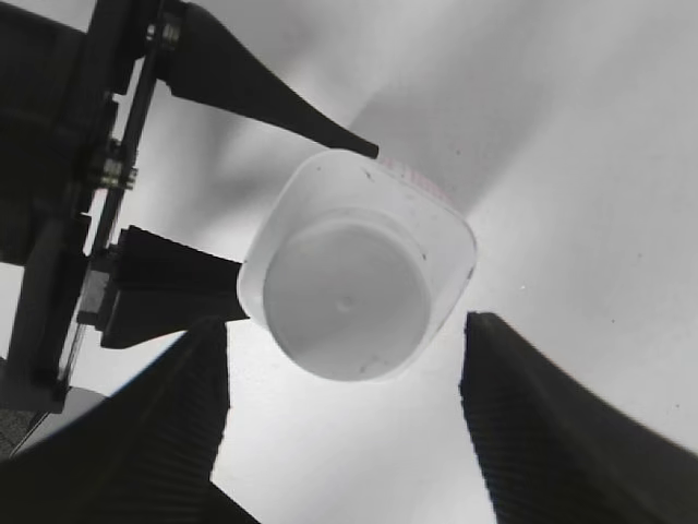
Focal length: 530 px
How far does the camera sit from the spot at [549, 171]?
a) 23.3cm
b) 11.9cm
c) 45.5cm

a

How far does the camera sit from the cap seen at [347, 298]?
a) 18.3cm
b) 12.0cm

b

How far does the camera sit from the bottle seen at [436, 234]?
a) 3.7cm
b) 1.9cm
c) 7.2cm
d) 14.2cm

d

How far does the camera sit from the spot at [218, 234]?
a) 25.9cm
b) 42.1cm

a

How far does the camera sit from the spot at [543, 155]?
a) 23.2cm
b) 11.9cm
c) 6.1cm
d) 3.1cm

a

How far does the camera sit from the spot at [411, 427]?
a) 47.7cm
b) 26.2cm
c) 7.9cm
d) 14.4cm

b

